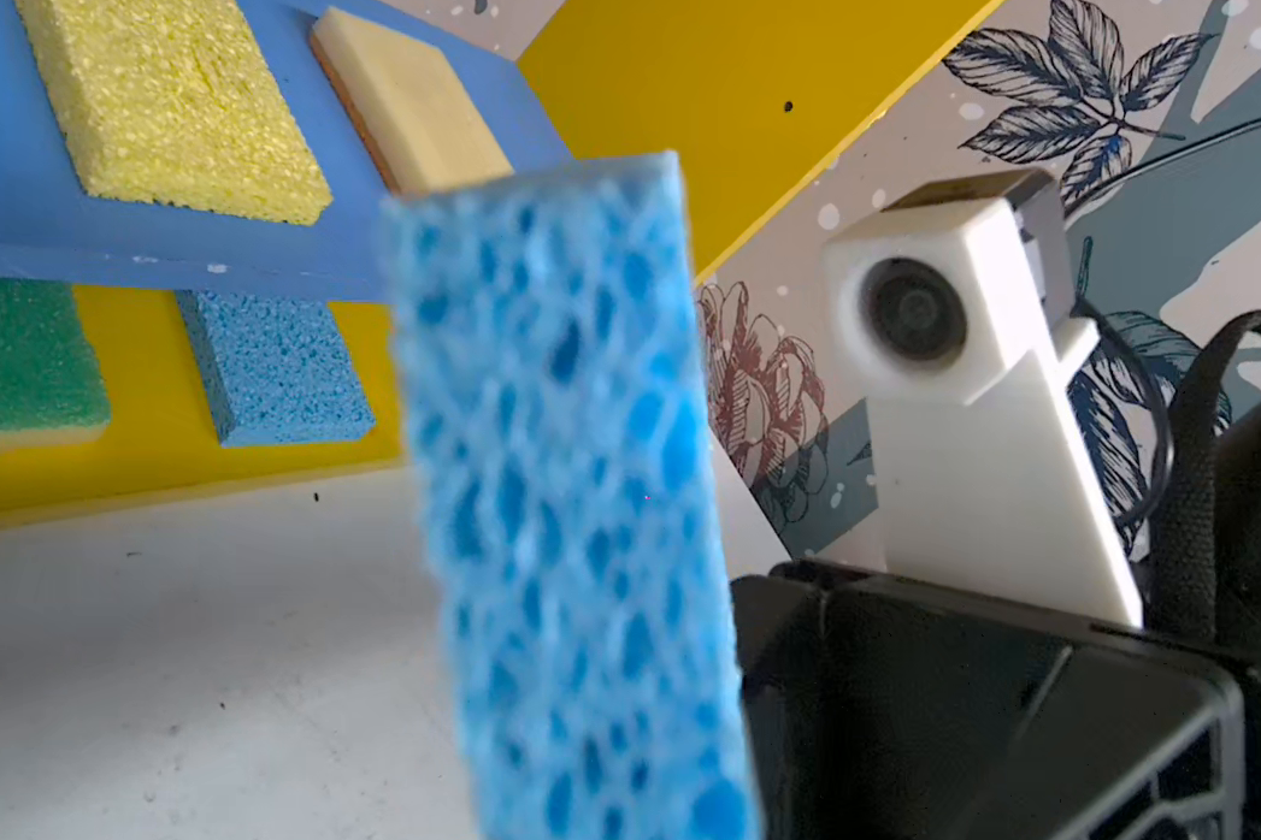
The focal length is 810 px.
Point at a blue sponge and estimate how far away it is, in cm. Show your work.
Position in the image: (270, 350)
Edges: (204, 385), (343, 343)
Apparent span = sqrt((343 - 204)**2 + (385 - 343)**2) = 145 px
Real span ~ 7.4 cm
Depth = focal length * real span / apparent span = 810 * 7.4 / 145 = 41.3 cm
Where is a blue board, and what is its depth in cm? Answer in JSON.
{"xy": [5, 216], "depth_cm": 21.0}
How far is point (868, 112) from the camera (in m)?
0.431
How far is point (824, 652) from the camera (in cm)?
16.7
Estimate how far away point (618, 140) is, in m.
0.515
